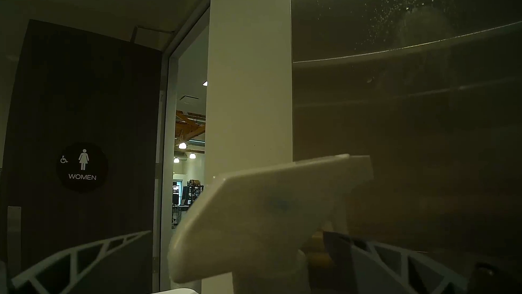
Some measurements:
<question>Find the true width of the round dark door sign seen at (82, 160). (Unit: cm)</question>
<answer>My estimate is 29.7 cm.</answer>
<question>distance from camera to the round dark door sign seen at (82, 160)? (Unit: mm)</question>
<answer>That's 1500 mm.</answer>
